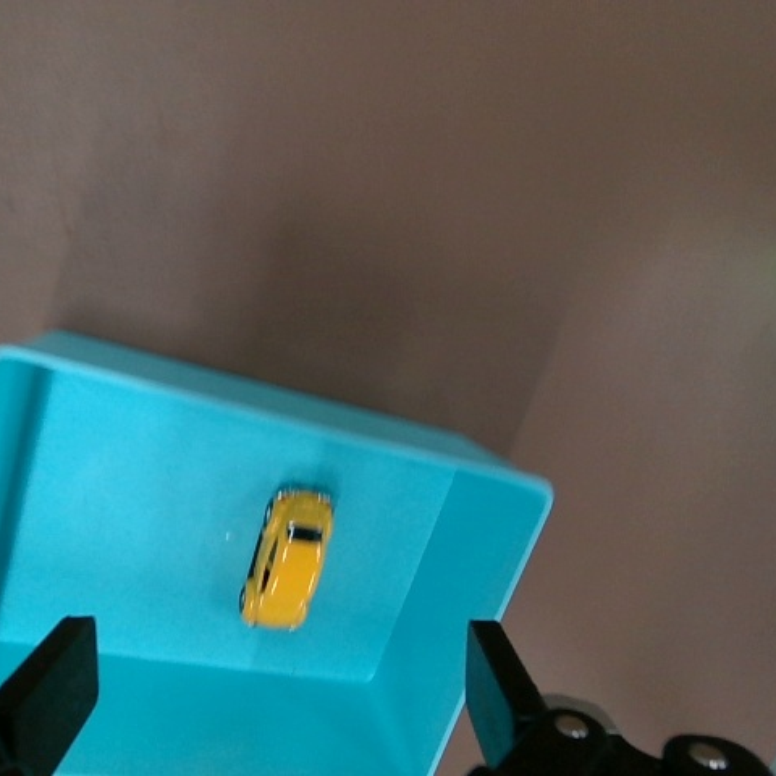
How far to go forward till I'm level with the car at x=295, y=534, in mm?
252
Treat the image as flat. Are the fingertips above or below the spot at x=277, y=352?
below
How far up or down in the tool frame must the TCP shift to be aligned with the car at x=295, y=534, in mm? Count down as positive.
53
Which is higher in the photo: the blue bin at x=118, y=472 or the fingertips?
the blue bin at x=118, y=472
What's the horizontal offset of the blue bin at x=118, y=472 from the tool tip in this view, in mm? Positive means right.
-123
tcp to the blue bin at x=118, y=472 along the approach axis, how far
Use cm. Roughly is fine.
24
